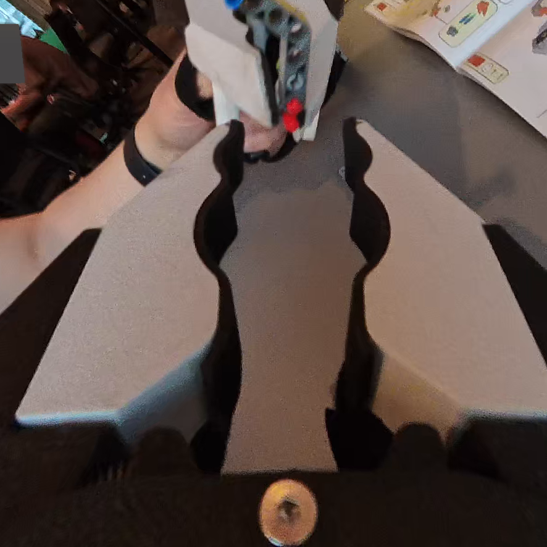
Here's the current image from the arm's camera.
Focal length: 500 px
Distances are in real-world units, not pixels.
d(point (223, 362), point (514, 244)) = 5 cm
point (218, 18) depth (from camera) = 19 cm
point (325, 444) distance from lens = 23 cm
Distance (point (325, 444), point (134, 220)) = 16 cm
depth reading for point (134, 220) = 10 cm
